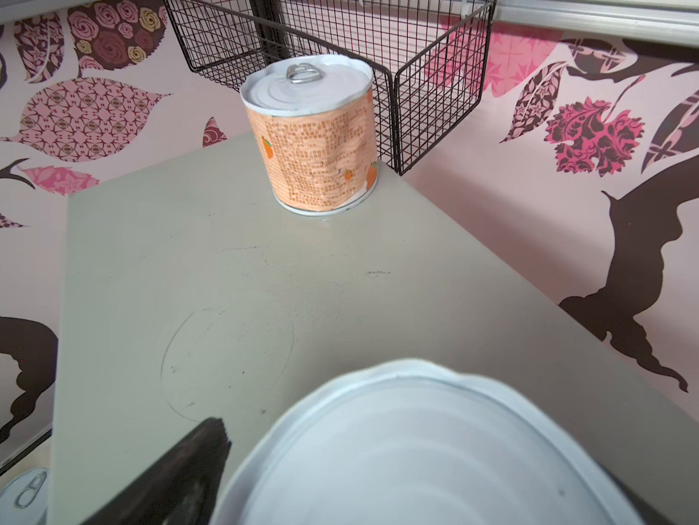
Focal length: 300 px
For the TCP to aim directly at the short pale-lidded can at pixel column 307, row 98, the required in-plane correction is 3.2 cm left and 8.5 cm up.
From where the picture was taken, the short pale-lidded can is about 16.2 cm away.
